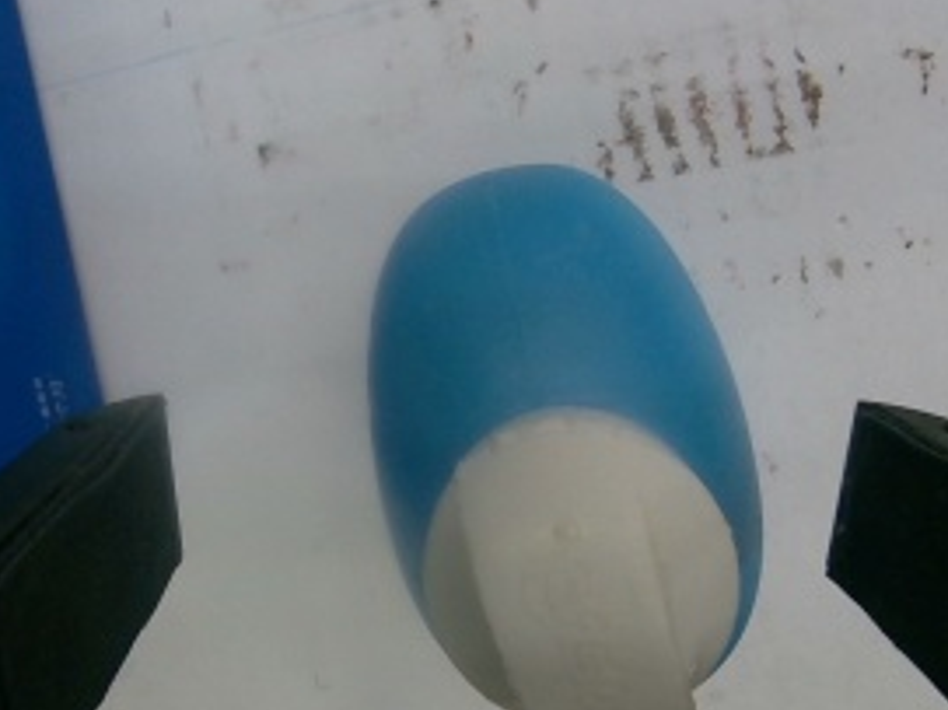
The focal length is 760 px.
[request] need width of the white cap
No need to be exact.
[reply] That'd be about 0.03 meters.
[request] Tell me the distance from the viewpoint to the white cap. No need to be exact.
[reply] Around 0.07 meters.
